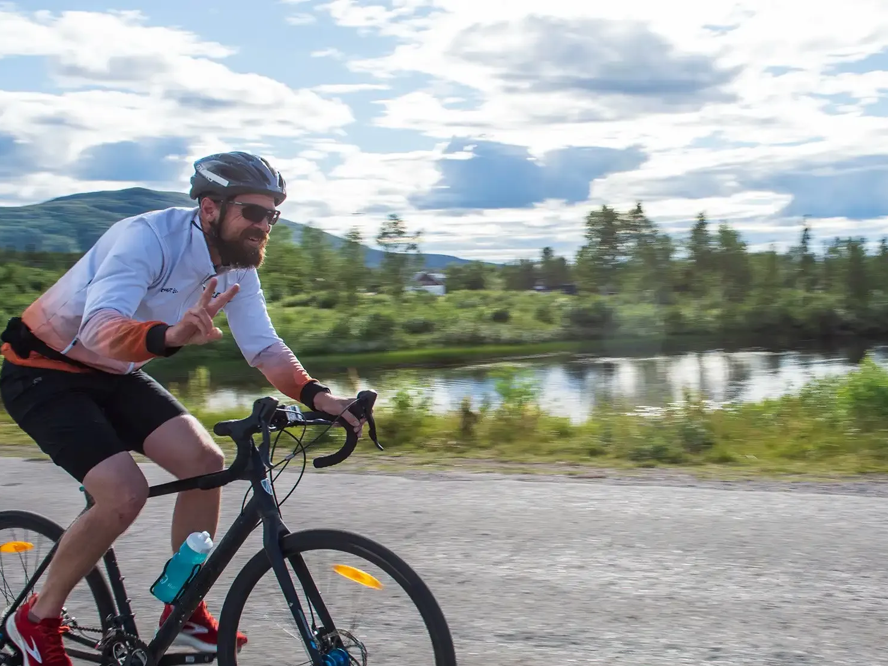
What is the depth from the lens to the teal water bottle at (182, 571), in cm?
311.7
